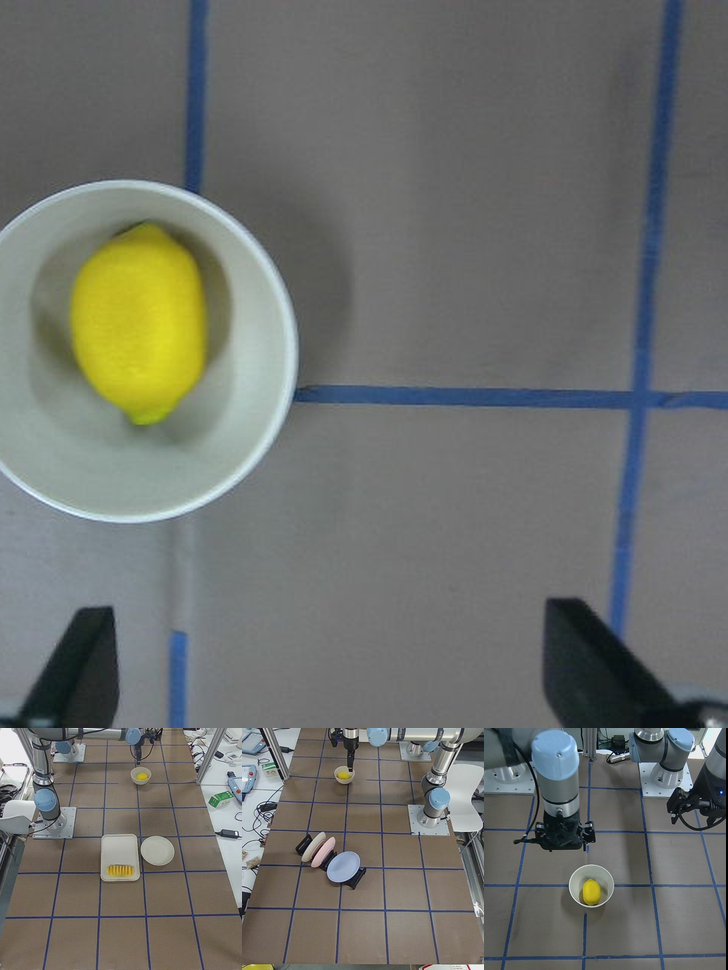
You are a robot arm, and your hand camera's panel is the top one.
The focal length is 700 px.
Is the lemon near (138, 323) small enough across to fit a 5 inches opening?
Yes.
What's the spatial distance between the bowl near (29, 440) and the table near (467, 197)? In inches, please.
10.0 inches.
